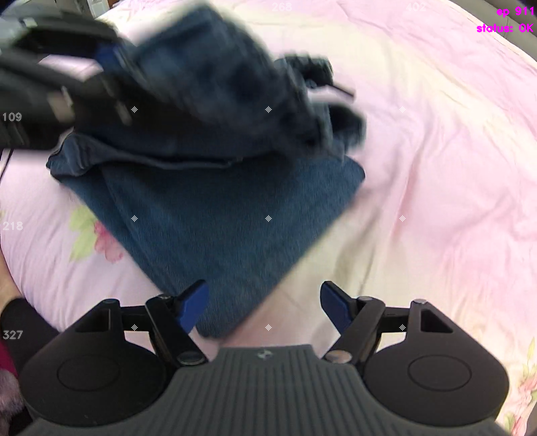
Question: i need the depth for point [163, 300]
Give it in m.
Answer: 0.090 m or so.

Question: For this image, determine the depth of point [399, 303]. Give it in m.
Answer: 0.186 m or so.

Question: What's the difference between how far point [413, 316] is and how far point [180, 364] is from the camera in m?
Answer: About 0.021 m further away.

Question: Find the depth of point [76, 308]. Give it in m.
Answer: 0.178 m or so.

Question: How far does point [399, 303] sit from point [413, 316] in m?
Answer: Around 0.133 m, point to point.

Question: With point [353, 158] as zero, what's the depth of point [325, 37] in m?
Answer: That's about 0.125 m.

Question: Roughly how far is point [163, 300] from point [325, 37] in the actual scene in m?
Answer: About 0.511 m apart.

